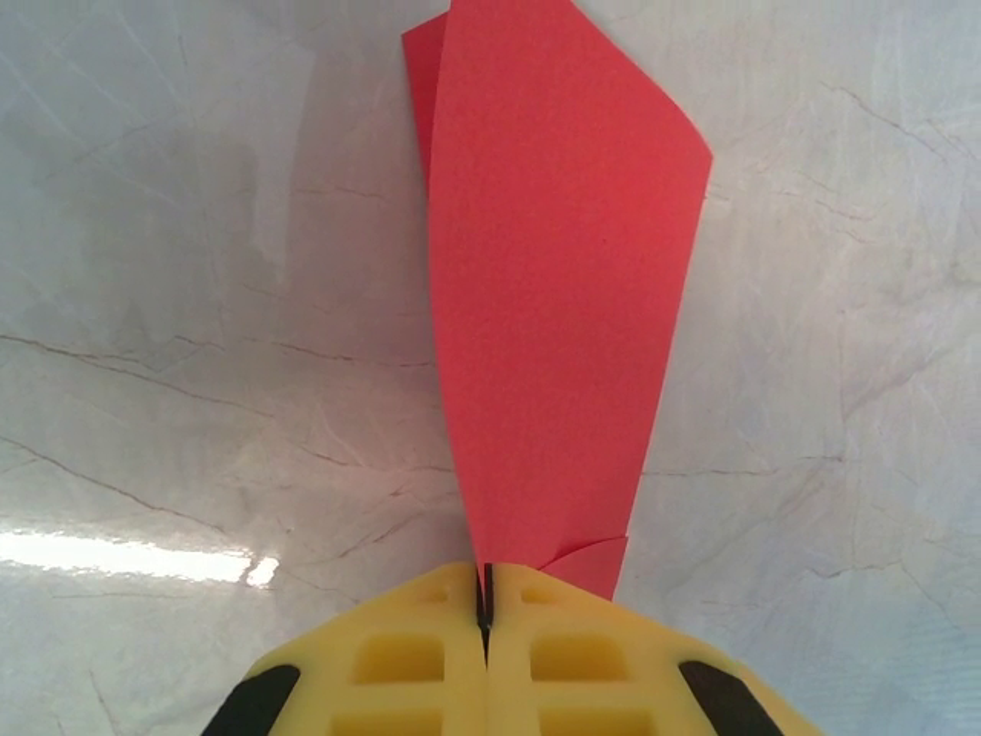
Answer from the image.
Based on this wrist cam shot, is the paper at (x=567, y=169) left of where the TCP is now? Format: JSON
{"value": false}
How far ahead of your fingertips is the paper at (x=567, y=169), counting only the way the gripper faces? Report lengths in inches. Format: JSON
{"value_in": 3.1}
